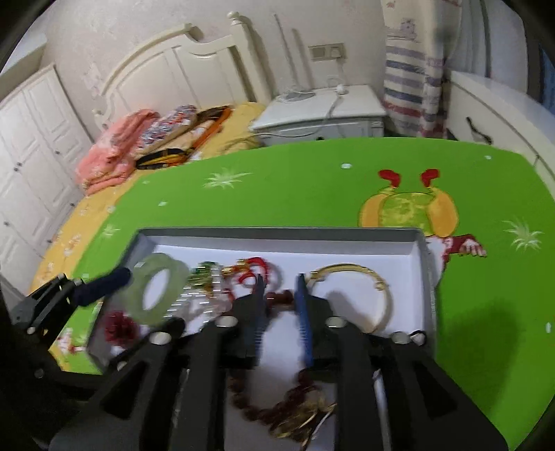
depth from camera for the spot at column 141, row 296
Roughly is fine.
19 cm

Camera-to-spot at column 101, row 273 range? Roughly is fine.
24 cm

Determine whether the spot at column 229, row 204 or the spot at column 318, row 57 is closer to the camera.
the spot at column 229, row 204

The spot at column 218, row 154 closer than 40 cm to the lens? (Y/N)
N

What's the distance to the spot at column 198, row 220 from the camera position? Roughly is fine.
25 cm

